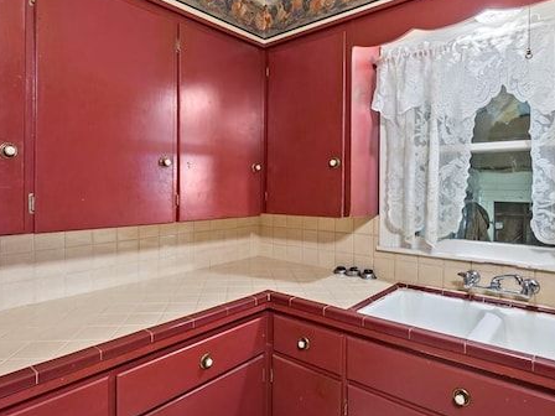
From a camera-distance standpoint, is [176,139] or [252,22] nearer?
[176,139]

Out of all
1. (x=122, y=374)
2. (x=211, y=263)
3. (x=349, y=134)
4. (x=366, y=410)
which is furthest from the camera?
(x=211, y=263)

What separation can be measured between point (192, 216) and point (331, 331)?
0.74 metres

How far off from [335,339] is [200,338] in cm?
50

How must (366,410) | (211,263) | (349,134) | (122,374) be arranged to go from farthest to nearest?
(211,263)
(349,134)
(366,410)
(122,374)

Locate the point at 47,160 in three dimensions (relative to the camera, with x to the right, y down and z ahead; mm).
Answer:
(-733, -154, 1094)

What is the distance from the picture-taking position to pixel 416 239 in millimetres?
1753

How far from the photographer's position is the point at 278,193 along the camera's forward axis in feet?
5.97

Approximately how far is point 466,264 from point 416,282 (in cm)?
24

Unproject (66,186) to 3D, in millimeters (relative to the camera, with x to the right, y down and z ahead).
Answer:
(-699, -74, 1142)

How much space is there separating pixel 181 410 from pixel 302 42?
1.63 meters

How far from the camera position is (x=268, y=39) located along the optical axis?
182 centimetres

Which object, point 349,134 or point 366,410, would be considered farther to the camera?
point 349,134

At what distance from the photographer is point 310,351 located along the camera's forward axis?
142cm

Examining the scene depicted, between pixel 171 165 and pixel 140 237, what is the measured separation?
475 mm

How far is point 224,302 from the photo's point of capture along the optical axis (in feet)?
4.65

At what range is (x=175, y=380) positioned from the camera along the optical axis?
1.21m

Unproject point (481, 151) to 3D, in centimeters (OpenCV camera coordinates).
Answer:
(92, -26, 161)

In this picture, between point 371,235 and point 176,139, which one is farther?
point 371,235

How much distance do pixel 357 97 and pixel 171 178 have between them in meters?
0.93

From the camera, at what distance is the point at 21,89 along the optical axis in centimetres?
102

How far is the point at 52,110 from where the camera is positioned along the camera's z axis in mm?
1092

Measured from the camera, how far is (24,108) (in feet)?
3.39
